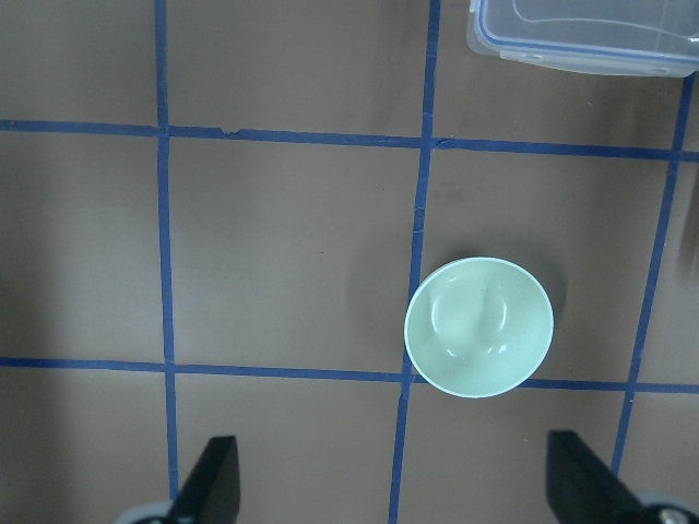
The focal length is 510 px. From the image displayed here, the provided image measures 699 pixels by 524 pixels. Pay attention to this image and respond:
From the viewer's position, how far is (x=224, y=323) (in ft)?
1.694

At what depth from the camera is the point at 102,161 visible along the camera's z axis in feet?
1.572

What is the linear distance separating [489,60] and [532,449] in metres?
0.403

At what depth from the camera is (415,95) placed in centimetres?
46.7

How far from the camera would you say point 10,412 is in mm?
539

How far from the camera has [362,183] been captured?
485 mm

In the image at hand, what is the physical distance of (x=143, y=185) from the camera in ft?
1.588

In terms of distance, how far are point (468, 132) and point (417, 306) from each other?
17.0cm

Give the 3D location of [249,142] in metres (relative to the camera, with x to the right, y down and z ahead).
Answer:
(-0.096, -0.112, 0.476)

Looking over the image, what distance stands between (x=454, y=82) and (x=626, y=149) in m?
0.176

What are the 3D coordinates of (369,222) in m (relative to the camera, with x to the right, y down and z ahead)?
(0.017, -0.039, 0.494)

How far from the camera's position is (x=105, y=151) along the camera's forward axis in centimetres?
47.7

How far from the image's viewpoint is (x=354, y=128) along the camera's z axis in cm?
47.4

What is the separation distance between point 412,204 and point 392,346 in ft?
0.484

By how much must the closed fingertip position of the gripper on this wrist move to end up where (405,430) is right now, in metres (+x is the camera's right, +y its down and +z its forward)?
(0.046, 0.123, 0.385)

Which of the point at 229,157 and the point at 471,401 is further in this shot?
the point at 471,401

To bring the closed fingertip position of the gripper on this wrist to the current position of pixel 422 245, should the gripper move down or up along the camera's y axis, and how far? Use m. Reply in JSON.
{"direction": "up", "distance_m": 0.074}

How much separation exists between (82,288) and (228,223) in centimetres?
16.4

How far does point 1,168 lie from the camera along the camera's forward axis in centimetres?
48.1

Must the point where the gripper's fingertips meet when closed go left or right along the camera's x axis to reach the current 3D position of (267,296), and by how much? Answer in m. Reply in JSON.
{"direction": "left", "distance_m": 0.097}

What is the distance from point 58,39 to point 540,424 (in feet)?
1.985

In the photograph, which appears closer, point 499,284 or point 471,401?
point 499,284

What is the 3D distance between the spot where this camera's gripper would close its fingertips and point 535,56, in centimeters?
34.6

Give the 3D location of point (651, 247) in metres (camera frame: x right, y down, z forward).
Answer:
(0.296, -0.015, 0.501)
